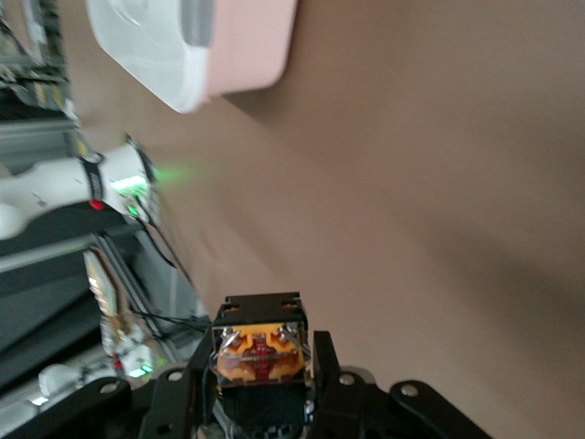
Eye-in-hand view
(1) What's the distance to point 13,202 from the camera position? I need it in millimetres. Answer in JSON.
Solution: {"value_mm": 775}
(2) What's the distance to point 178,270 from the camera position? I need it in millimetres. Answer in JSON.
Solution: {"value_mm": 975}
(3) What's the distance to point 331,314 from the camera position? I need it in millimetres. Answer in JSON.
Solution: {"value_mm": 529}
